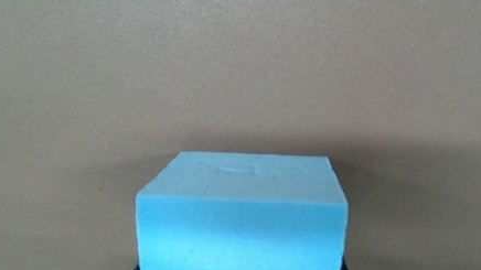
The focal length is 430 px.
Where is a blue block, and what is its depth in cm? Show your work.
Location: (242, 233)
Edge pixels: (140, 265), (340, 265)
Span in pixels = 340 − 140 = 200 px
Actual span ≈ 5.9 cm
Distance from the camera = focal length × actual span ÷ span in pixels = 430 × 5.9 ÷ 200 = 12.7 cm
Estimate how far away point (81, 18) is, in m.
0.18
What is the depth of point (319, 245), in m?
0.12
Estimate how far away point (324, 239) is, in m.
0.12
